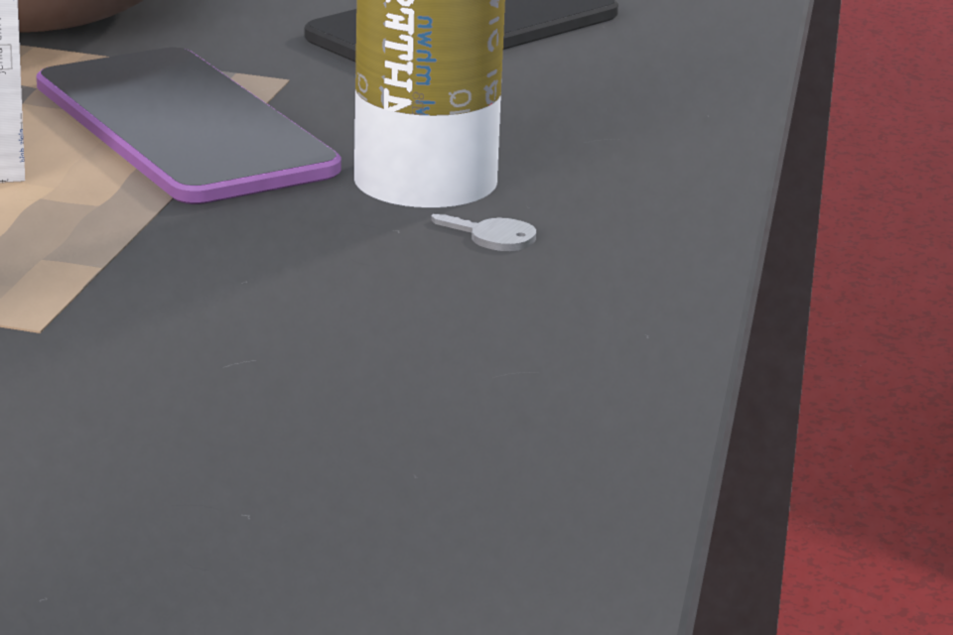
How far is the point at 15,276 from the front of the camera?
968 mm

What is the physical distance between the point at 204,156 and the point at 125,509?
10.97 inches

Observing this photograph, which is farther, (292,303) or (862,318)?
(862,318)

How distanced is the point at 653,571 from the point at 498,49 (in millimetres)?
311

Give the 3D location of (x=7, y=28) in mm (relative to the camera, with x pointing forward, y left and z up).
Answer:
(1021, 187, 116)

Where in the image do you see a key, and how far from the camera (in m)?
(493,231), 1.016 m

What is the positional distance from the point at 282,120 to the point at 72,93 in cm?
9.7

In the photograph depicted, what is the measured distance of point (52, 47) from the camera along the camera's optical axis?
1202 millimetres

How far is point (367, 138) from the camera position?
1044 mm

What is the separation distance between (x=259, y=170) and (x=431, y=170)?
0.07 m

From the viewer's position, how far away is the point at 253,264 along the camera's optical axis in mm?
988

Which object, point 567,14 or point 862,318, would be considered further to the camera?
point 862,318

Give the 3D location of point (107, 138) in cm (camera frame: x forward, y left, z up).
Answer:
(108.5, 15.7, 7.6)

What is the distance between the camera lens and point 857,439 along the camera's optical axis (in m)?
2.66

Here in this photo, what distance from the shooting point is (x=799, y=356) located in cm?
175.3

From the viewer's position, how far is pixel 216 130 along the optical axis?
108.9 centimetres

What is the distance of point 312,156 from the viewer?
1.07 meters

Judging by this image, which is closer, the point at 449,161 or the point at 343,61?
the point at 449,161
